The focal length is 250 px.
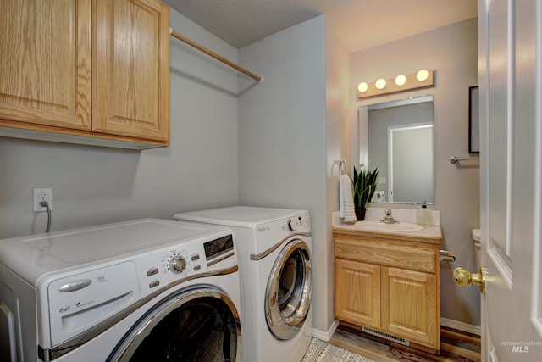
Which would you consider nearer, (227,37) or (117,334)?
(117,334)

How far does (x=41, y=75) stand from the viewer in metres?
0.93

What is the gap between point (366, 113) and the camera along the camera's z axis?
7.97 feet

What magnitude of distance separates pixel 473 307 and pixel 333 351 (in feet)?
3.98

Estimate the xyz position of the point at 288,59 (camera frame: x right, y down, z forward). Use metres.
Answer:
(0.15, -1.03, 2.09)

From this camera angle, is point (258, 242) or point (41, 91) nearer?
point (41, 91)

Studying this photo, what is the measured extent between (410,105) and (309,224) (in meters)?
1.44

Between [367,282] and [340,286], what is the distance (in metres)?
0.22

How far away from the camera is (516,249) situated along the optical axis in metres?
0.40

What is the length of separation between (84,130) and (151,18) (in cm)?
71

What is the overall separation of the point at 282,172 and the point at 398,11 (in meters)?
1.52

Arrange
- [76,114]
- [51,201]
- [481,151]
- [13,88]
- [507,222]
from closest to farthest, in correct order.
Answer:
[507,222] → [481,151] → [13,88] → [76,114] → [51,201]

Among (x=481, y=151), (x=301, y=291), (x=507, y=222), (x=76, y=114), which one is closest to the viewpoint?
(x=507, y=222)

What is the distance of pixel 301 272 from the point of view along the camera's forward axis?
180 cm

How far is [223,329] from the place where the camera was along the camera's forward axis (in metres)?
1.09

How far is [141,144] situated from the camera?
1421 mm

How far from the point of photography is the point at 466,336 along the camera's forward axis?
193 centimetres

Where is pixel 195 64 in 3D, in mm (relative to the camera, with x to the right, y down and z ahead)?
(-612, -943, 1982)

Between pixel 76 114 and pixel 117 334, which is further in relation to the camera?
pixel 76 114

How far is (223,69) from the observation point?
2.25 metres

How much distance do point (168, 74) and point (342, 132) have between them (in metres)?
1.55

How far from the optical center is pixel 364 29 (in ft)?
6.86

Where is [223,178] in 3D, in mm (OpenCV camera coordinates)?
(-434, -23, 2268)
